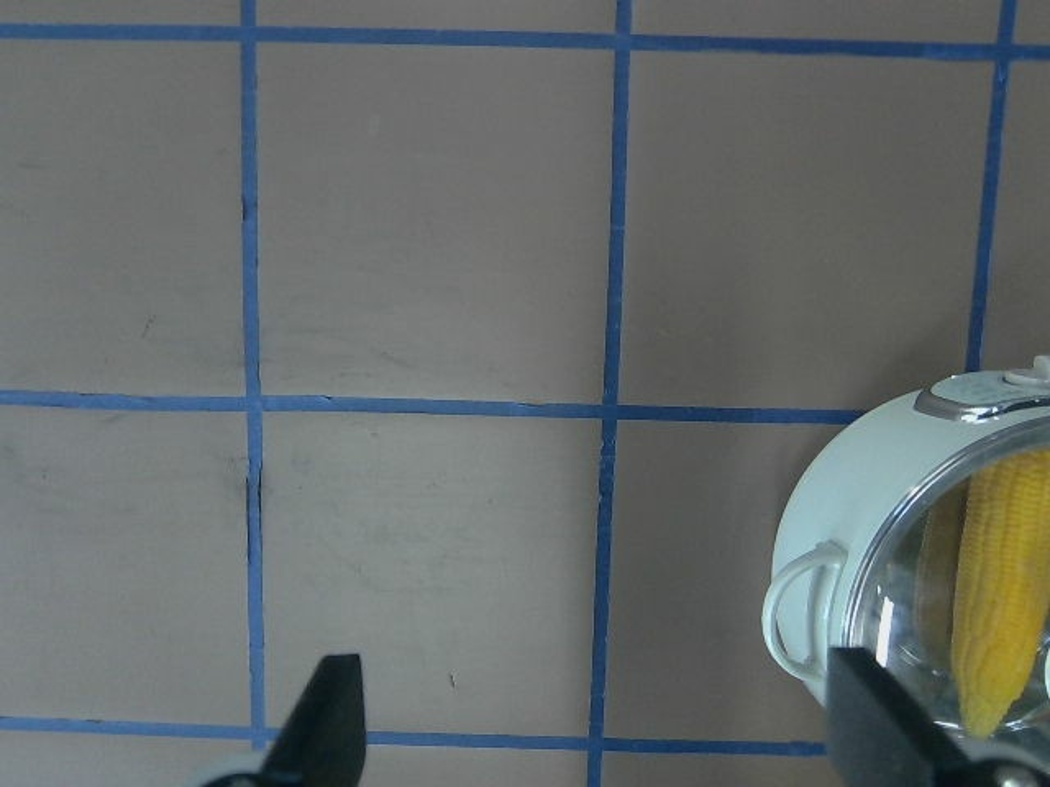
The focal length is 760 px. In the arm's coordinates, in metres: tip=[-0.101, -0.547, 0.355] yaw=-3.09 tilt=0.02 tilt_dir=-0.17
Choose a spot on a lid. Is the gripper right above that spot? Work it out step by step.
Lid: at (949, 597)
Going straight down, the gripper lands at: (558, 427)
Gap right in the image ~ 0.240 m
Gap up in the image ~ -0.103 m
Image right, in the arm's axes = (cos(yaw), sin(yaw)) = (cos(-3.09), sin(-3.09)) = (-0.999, -0.052)
Image up, in the arm's axes = (-sin(yaw), cos(yaw)) = (0.052, -0.999)
Move = gap right * image right + gap up * image up = 0.240 * (-0.999, -0.052) + (-0.103) * (0.052, -0.999) = (-0.245, 0.090) m
New position = tip + move = (-0.101, -0.547) + (-0.245, 0.090) = (-0.346, -0.457) m
Distance to move = sqrt((-0.245)**2 + 0.090**2) = 0.261 m
Lined up (within 0.02 m)? 0.261 >= 0.02, so no
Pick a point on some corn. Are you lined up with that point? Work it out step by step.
Corn: at (1004, 553)
Going straight down, the gripper lands at: (558, 427)
Gap right in the image ~ 0.251 m
Gap up in the image ~ -0.062 m
Image right, in the arm's axes = (cos(yaw), sin(yaw)) = (cos(-3.09), sin(-3.09)) = (-0.999, -0.052)
Image up, in the arm's axes = (-sin(yaw), cos(yaw)) = (0.052, -0.999)
Move = gap right * image right + gap up * image up = 0.251 * (-0.999, -0.052) + (-0.062) * (0.052, -0.999) = (-0.254, 0.049) m
New position = tip + move = (-0.101, -0.547) + (-0.254, 0.049) = (-0.355, -0.498) m
Distance to move = sqrt((-0.254)**2 + 0.049**2) = 0.259 m
Lined up (within 0.02 m)? 0.259 >= 0.02, so no
